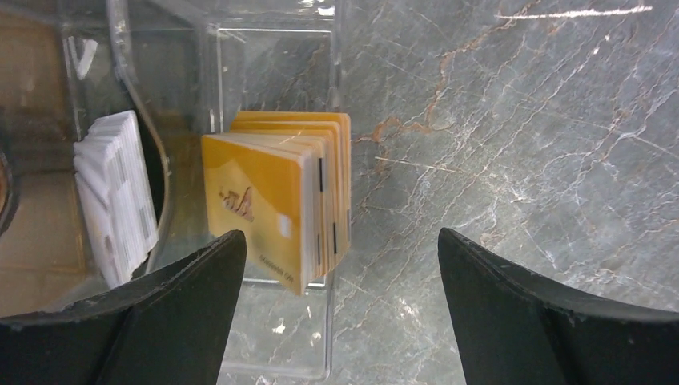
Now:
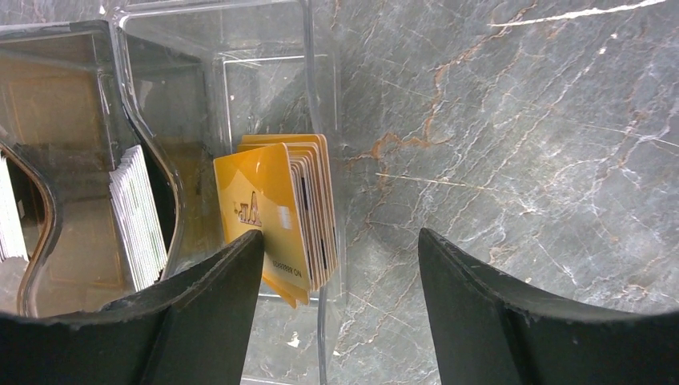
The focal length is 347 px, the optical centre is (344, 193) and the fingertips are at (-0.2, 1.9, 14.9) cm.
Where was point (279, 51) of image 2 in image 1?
[280, 23]
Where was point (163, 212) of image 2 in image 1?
[156, 186]
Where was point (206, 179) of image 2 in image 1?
[195, 155]
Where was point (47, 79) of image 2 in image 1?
[3, 29]
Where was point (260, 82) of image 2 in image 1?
[258, 54]
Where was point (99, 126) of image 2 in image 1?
[63, 90]
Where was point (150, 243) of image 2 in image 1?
[139, 220]
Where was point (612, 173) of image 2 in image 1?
[595, 166]
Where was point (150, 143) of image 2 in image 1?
[144, 109]
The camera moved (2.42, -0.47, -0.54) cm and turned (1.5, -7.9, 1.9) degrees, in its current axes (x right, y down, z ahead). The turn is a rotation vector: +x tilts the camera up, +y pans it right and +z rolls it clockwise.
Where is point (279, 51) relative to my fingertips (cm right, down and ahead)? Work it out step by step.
Same point in image 1: (280, 23)
Lens distortion: small
Corrected for the turn = (280, 23) rotated by (-1.5, 7.9, -1.9) degrees = (324, 38)
Parallax in x = 324 - 279 = 45 px
Pixels from centre = 324 - 344 = -20 px
Depth = (focal length · move right - pixels from centre · move ahead) / parallax = (347 · 2.42 - (-20) · (-0.54)) / 45 = (839.74 - 10.8) / 45 = 828.94 / 45 = 18.4 cm
Right of the camera = (x - centre x) · depth / focal length = (279 - 344) · 18.4 / 347 = -3.4 cm
Down from the camera = (y - centre y) · depth / focal length = (51 - 193) · 18.4 / 347 = -7.5 cm
From the fingertips = (right, down, depth) - fingertips = (-3.4, -7.5, 18.4) - (-0.2, 1.9, 14.9) = (-3.2, -9.4, 3.5) cm
Between the fingers? no
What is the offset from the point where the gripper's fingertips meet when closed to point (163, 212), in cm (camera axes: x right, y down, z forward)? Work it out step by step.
Same point in image 1: (156, 186)
Lens distortion: small
Corrected for the turn = (156, 186) rotated by (-1.5, 7.9, -1.9) degrees = (214, 200)
Parallax in x = 214 - 163 = 51 px
Pixels from centre = 214 - 344 = -130 px
Depth = (focal length · move right - pixels from centre · move ahead) / parallax = (347 · 2.42 - (-130) · (-0.54)) / 51 = (839.74 - 70.2) / 51 = 769.54 / 51 = 15.1 cm
Right of the camera = (x - centre x) · depth / focal length = (163 - 344) · 15.1 / 347 = -7.9 cm
Down from the camera = (y - centre y) · depth / focal length = (212 - 193) · 15.1 / 347 = 0.8 cm
From the fingertips = (right, down, depth) - fingertips = (-7.9, 0.8, 15.1) - (-0.2, 1.9, 14.9) = (-7.7, -1.1, 0.2) cm
Between the fingers? no
